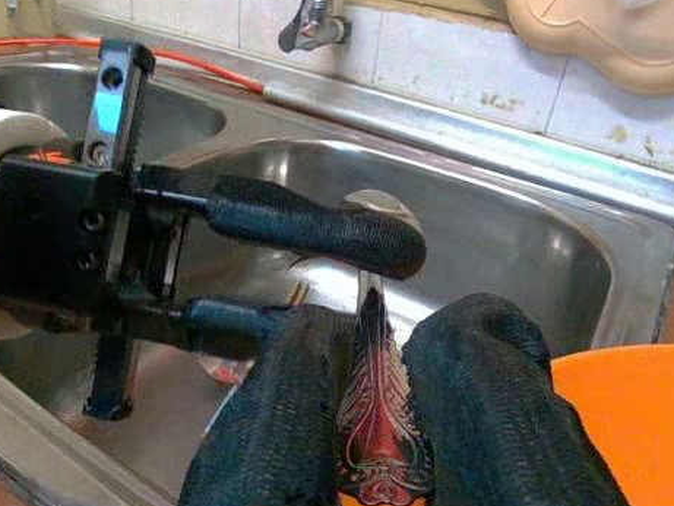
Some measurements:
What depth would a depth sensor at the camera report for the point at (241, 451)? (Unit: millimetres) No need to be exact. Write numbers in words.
Sixty-two millimetres.

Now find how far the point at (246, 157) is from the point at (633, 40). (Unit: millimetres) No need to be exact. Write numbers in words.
Three hundred thirty-four millimetres.

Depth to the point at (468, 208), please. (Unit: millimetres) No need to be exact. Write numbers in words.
Five hundred ten millimetres.

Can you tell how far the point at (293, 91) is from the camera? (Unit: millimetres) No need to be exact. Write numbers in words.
Six hundred forty-four millimetres.

